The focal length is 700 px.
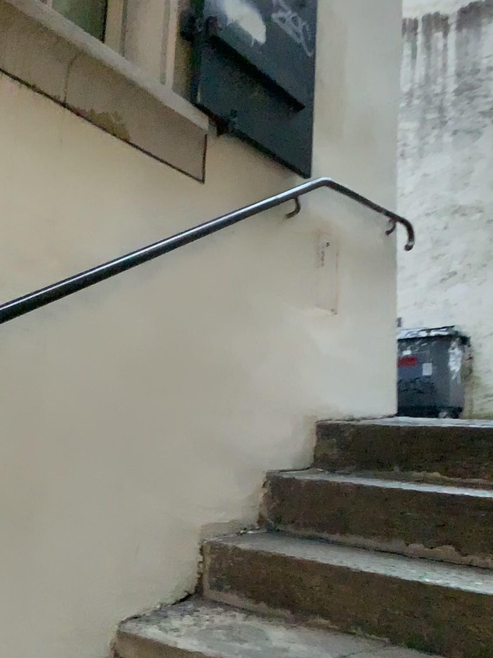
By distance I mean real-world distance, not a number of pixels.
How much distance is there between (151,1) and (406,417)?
1.53m

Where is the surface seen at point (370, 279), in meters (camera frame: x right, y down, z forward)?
(0.53, -0.21, 2.97)

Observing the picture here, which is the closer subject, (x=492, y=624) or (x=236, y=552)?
(x=492, y=624)

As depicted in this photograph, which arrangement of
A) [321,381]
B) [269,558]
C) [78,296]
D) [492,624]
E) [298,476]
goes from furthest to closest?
[321,381], [298,476], [269,558], [78,296], [492,624]

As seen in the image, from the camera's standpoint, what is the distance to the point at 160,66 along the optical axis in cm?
201

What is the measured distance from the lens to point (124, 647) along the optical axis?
1.62 m

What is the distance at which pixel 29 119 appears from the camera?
158cm

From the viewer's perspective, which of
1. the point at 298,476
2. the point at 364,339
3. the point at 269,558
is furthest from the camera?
the point at 364,339

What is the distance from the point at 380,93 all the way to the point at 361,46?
25 centimetres

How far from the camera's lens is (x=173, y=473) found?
1.91 meters

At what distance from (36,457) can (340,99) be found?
1.96 meters

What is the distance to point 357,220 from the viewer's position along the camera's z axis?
111 inches

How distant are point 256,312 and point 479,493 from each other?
35.3 inches

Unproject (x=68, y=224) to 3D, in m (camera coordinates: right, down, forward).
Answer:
(-0.41, -0.24, 1.66)

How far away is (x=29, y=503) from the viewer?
4.92ft

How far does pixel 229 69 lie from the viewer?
2165 mm

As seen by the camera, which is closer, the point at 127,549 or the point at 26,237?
the point at 26,237

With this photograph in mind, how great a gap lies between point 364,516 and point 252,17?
60.3 inches

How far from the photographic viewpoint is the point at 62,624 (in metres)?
1.55

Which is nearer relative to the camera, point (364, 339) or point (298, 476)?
point (298, 476)

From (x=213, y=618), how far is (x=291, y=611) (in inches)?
7.7

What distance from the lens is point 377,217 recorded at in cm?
294

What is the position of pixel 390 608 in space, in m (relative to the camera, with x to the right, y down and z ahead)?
(0.32, 0.63, 1.55)
